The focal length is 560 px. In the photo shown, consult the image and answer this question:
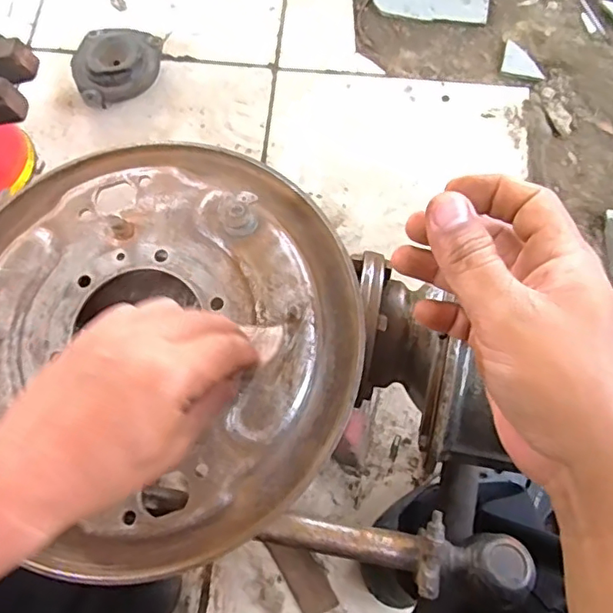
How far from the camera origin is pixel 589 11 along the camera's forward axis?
897mm

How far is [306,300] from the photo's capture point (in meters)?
0.389

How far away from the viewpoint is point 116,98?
0.846m

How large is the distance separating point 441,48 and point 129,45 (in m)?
0.488

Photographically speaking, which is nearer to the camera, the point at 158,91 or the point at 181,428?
the point at 181,428

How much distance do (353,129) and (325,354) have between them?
1.832 feet

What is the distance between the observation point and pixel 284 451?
37.0cm

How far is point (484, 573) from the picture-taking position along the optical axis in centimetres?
36.0

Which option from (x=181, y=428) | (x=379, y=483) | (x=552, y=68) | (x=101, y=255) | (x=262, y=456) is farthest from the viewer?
(x=552, y=68)

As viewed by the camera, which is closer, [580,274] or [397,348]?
[580,274]

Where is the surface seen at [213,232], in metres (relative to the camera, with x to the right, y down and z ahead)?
(-0.068, -0.054, 0.411)

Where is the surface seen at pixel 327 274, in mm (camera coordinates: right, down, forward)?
(15, -24, 413)

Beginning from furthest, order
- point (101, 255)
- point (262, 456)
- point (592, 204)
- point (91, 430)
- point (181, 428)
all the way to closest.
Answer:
point (592, 204)
point (101, 255)
point (262, 456)
point (181, 428)
point (91, 430)

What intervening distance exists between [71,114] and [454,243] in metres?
0.816

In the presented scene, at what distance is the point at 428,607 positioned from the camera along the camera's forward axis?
0.389 m

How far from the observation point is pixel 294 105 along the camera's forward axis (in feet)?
2.846

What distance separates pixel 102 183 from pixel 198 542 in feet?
0.881

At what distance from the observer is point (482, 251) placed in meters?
0.221

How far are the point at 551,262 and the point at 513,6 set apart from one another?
86.0 cm

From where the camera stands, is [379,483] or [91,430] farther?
[379,483]

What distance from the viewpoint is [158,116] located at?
863 millimetres

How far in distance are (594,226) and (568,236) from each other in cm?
62.9

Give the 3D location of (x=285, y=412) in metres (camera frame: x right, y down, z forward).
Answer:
(-0.013, 0.069, 0.367)
